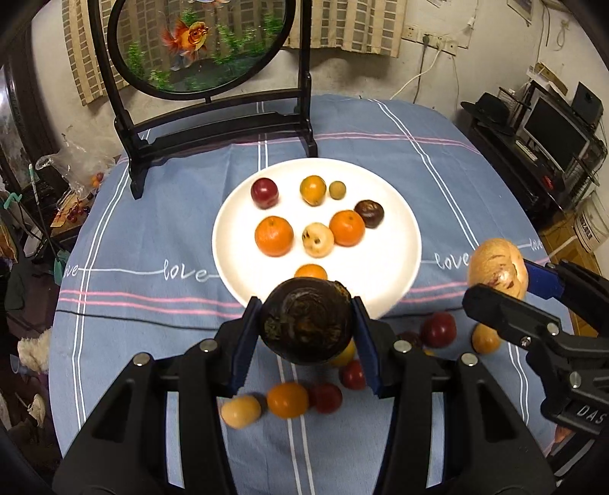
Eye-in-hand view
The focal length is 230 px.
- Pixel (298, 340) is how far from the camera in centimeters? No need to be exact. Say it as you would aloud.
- Ten centimetres
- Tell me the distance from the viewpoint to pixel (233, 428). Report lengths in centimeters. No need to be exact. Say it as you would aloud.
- Seventeen centimetres
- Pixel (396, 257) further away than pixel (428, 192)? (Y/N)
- N
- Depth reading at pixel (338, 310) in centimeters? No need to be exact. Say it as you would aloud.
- Ten centimetres
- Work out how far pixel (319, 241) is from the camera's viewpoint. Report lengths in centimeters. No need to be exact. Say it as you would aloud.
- Twenty-six centimetres
